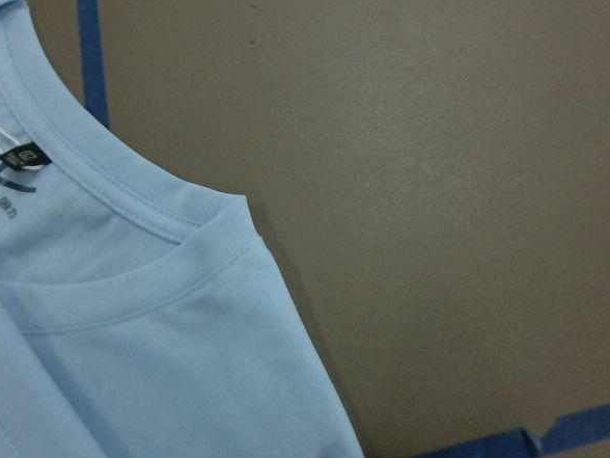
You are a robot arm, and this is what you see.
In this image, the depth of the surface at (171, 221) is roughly 0.19 metres.
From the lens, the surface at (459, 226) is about 0.18 metres away.
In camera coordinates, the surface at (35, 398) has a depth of 0.17 metres.
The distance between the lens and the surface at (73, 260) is 0.19 metres.
